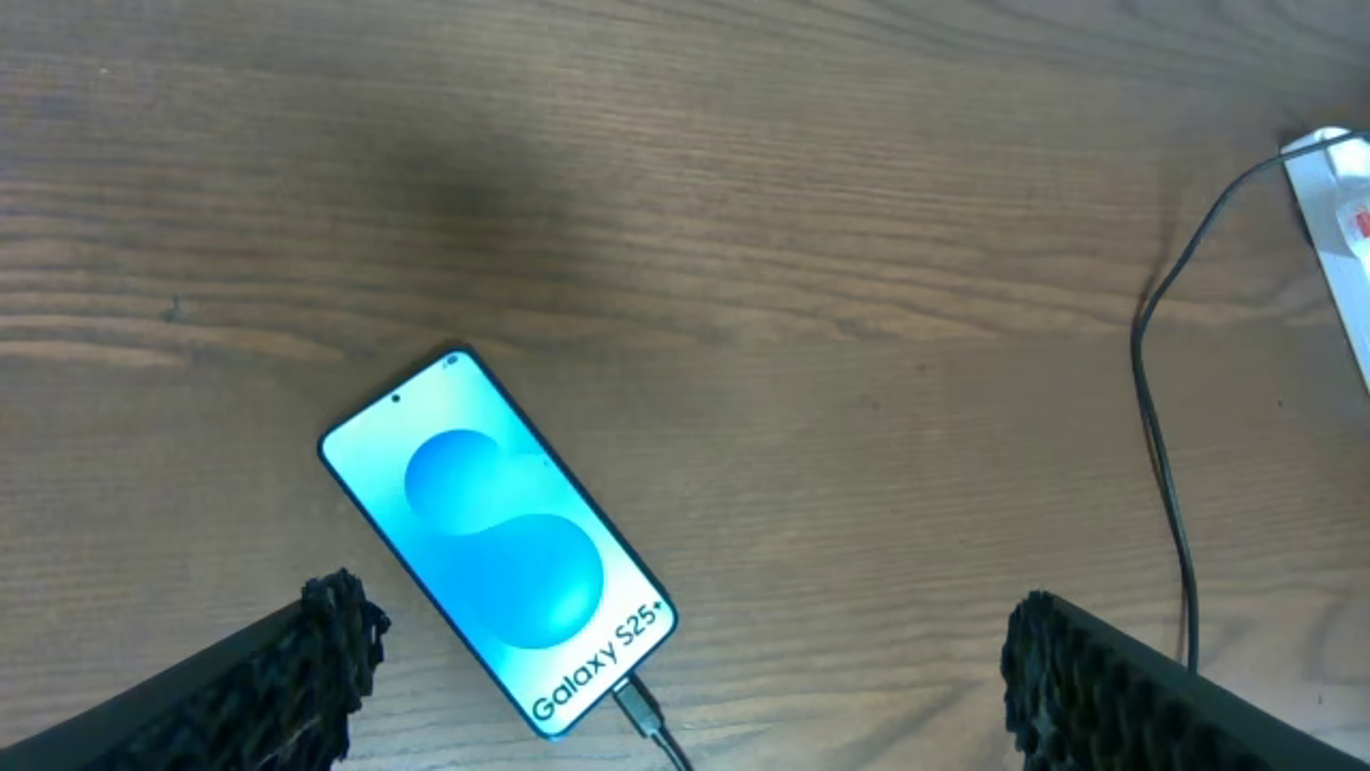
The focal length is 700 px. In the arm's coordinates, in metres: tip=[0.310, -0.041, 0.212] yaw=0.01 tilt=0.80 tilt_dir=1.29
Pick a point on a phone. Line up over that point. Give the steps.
Phone: at (540, 585)
Where the gripper would land: (542, 610)
Gap right in the image ≈ -0.002 m
Gap up in the image ≈ 0.010 m
Image right, in the arm's axes = (cos(yaw), sin(yaw)) = (cos(0.01), sin(0.01)) = (1.000, 0.010)
Image up, in the arm's axes = (-sin(yaw), cos(yaw)) = (-0.010, 1.000)
Move = gap right * image right + gap up * image up = -0.002 * (1.000, 0.010) + 0.010 * (-0.010, 1.000) = (-0.002, 0.010) m
New position = tip + move = (0.310, -0.041) + (-0.002, 0.010) = (0.308, -0.031) m
Length of the move = sqrt((-0.002)^2 + 0.010^2) = 0.010 m
Lined up before the move (within 0.02 m)? 0.010 < 0.02, so yes
